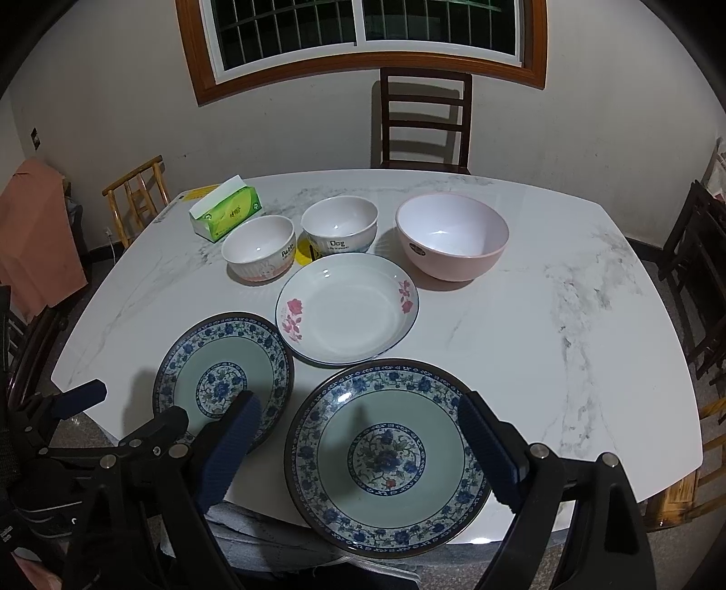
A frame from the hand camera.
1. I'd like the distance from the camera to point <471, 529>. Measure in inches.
7.3 in.
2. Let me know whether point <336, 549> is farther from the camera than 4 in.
Yes.
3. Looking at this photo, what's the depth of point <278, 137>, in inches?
41.4 in.
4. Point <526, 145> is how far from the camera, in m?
0.921 m.
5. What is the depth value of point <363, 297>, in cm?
36.4 cm.
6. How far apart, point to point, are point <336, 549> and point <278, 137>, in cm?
138.2 cm.
